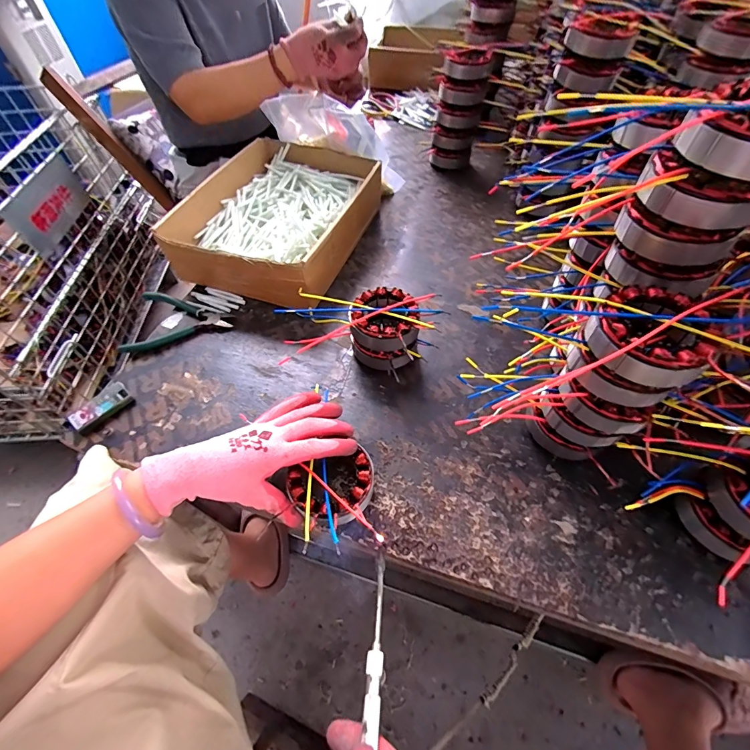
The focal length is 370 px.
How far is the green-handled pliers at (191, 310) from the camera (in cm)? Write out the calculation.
Edge pixels: (119, 346), (241, 309)
Actual span across the line of sight ~ 18.3 cm
Span in the image = sqrt((241 - 119)**2 + (346 - 309)**2) = 127 px
Depth = focal length * actual span / span in the image = 370 * 18.3 / 127 = 53.3 cm
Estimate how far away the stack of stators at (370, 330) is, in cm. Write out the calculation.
Edge pixels: (275, 312), (418, 336)
Actual span across the line of sight ~ 19.0 cm
Span in the image = sqrt((418 - 275)**2 + (336 - 312)**2) = 145 px
Depth = focal length * actual span / span in the image = 370 * 19.0 / 145 = 48.5 cm
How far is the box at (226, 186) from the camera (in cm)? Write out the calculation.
Edge pixels: (153, 227), (369, 225)
Actual span across the line of sight ~ 36.1 cm
Span in the image = sqrt((369 - 153)**2 + (227 - 225)**2) = 216 px
Depth = focal length * actual span / span in the image = 370 * 36.1 / 216 = 61.8 cm
